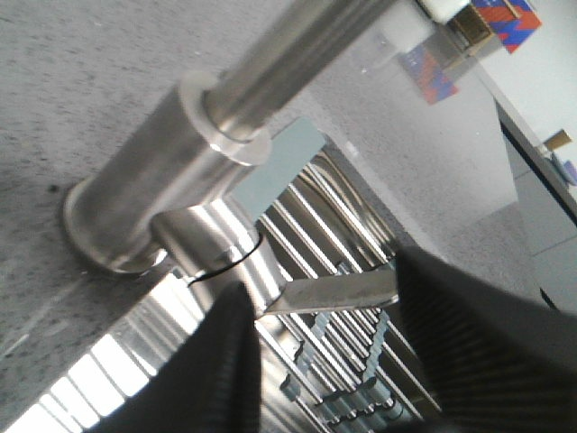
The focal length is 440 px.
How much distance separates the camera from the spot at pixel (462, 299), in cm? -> 8.4cm
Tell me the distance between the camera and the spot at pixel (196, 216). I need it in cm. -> 17.1cm
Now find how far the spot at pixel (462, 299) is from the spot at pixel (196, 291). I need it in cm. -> 11.6cm
